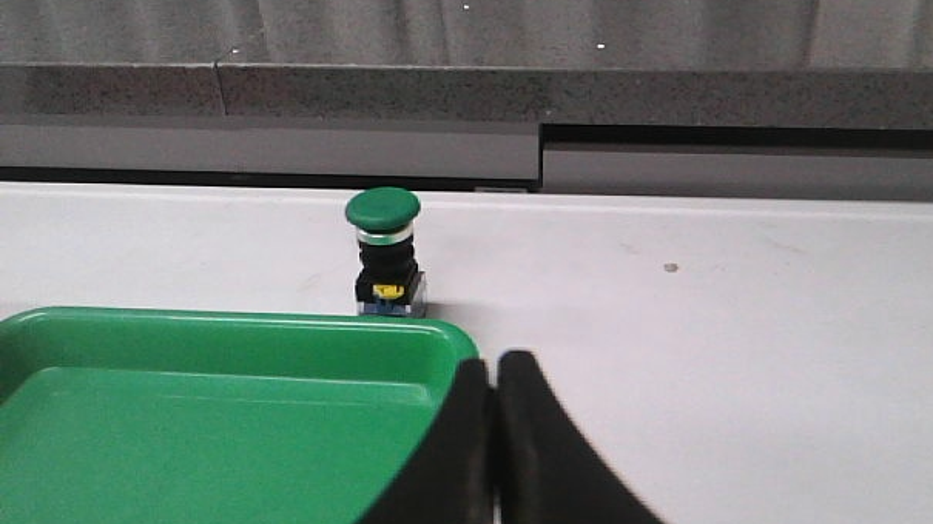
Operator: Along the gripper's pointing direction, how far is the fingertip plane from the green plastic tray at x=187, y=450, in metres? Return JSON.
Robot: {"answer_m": 0.184}
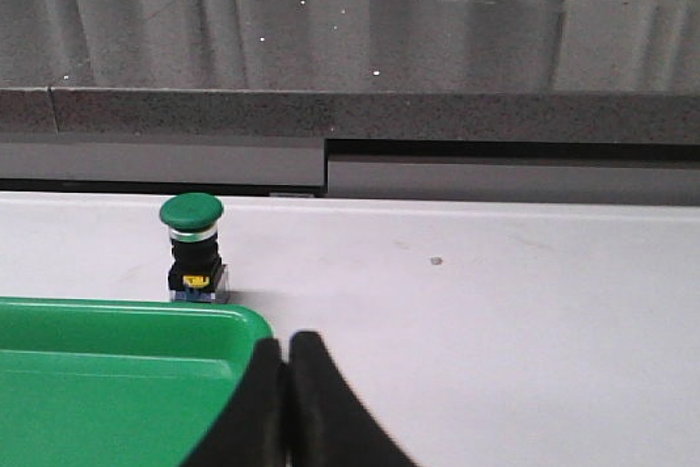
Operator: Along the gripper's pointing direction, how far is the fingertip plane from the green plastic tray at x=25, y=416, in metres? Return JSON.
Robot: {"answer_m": 0.184}
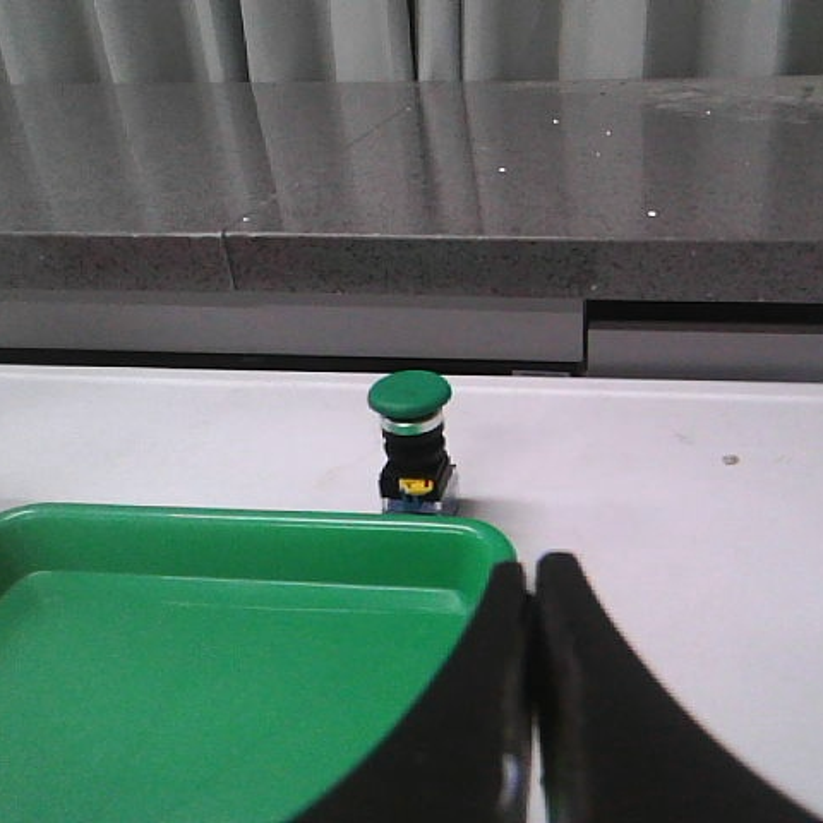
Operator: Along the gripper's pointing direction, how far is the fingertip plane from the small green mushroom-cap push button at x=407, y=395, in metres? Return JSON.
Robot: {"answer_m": 0.259}
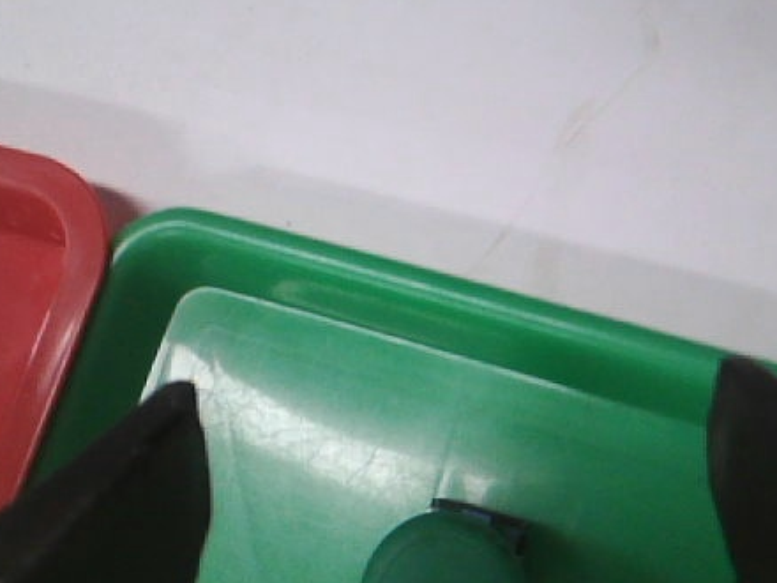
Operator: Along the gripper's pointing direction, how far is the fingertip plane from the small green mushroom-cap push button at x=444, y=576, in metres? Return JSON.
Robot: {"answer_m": 0.053}
